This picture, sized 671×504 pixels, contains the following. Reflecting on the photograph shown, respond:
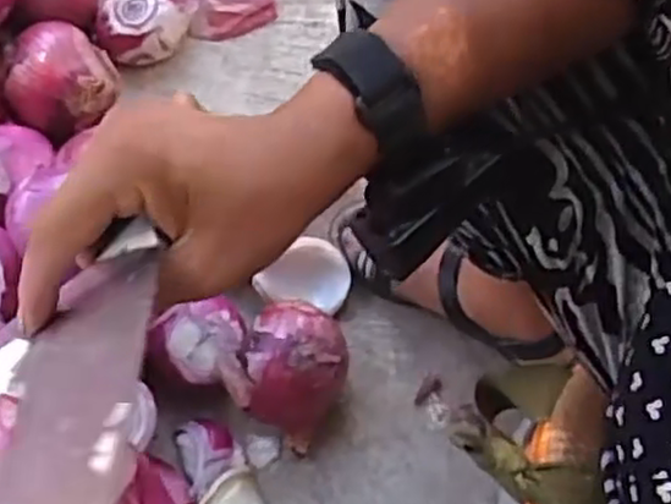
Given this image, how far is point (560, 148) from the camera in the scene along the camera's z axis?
419mm

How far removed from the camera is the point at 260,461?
0.721 m

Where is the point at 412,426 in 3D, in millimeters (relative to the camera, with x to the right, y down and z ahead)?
(64, 145, 728)

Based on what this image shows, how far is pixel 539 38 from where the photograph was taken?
0.362 m

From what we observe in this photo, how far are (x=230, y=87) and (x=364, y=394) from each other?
0.321 meters

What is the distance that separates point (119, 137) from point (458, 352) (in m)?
0.483

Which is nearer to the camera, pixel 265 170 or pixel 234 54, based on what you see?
pixel 265 170

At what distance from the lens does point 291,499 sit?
0.714 meters

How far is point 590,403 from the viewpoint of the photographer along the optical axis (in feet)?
1.817

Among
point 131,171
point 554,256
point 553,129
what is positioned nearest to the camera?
point 131,171

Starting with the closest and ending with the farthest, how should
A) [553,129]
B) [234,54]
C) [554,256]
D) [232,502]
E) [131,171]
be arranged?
1. [131,171]
2. [553,129]
3. [554,256]
4. [232,502]
5. [234,54]

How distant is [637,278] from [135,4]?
1.810 ft

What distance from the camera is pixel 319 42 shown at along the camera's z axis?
86.1cm

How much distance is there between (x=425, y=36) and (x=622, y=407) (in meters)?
0.191

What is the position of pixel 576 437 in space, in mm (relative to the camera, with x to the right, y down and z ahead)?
(152, 117, 550)

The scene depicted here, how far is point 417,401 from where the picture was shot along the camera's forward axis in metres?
0.733

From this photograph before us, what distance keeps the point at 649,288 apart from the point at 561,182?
0.072 metres

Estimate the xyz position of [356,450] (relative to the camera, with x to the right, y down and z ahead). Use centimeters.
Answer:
(1.7, 16.4, 72.3)

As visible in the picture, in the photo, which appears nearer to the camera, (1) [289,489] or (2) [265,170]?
(2) [265,170]

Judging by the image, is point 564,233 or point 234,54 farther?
point 234,54

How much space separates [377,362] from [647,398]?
382 millimetres

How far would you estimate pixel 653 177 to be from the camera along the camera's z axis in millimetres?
424

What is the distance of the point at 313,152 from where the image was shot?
0.335 m
